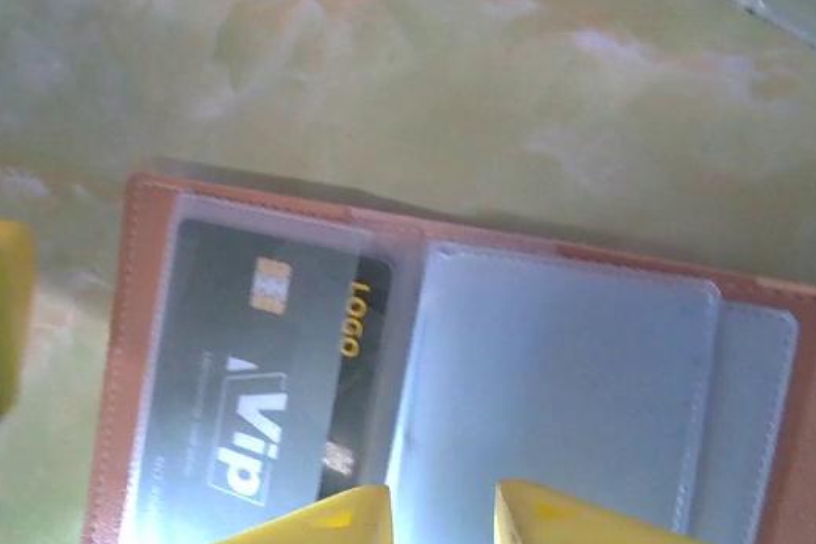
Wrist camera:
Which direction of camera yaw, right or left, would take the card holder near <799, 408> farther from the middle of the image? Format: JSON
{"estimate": "left"}
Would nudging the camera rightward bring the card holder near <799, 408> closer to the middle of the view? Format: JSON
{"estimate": "yes"}
